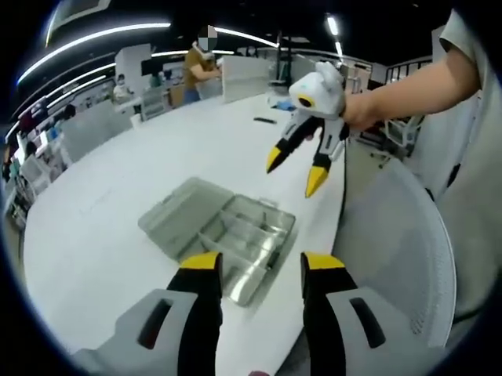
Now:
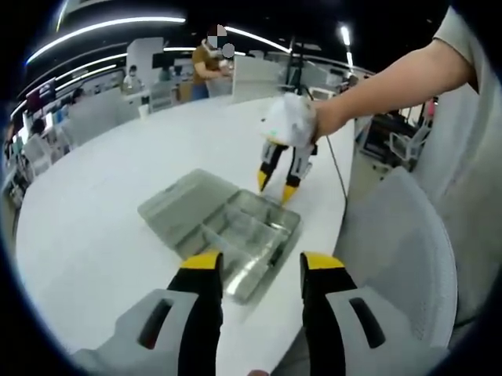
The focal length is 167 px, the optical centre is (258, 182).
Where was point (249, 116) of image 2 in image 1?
[242, 116]
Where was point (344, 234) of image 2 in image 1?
[342, 231]
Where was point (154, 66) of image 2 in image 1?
[143, 74]
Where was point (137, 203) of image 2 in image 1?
[137, 216]
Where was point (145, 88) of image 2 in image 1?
[136, 96]
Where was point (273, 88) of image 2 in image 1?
[264, 84]
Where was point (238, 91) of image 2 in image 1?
[228, 91]
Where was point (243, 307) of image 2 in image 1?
[244, 309]
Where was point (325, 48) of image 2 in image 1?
[313, 39]
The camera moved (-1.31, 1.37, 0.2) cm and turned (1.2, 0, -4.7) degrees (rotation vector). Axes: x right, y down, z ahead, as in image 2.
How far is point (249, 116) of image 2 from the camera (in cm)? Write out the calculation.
Match in image 1: (242, 116)
Lens distortion: small
Without the rotation = (242, 116) rotated by (-1.2, 0, 4.7) degrees = (247, 119)
Disparity in y = 119 - 116 = 3 px, too small to triangulate
Estimated depth ≈ 85.8 cm
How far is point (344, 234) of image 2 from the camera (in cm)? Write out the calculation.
Match in image 1: (342, 231)
Lens distortion: too large to triangulate
Estimated depth ≈ 29.7 cm
